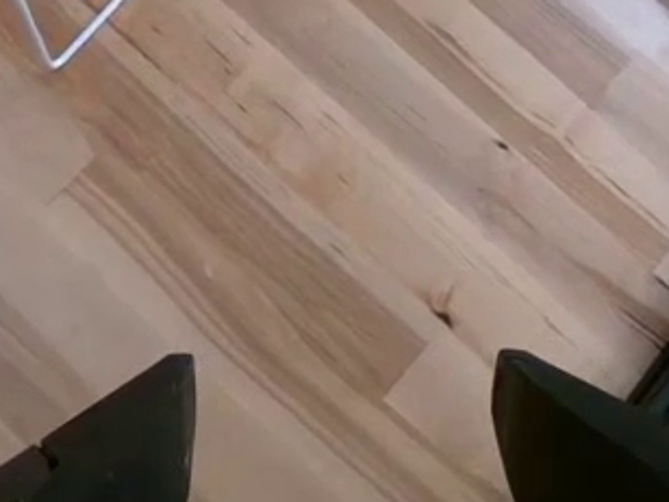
depth at the surface at [44, 207] (cm)	30
d(the surface at [187, 207], the surface at [426, 331]) (cm)	12
depth of the surface at [433, 442] (cm)	32
the surface at [303, 292] depth (from camera) (cm)	32
viewer distance to the surface at [428, 337] (cm)	33
depth to the surface at [187, 207] (cm)	32
distance camera to the surface at [426, 331] (cm)	33
the surface at [300, 272] distance to camera (cm)	32
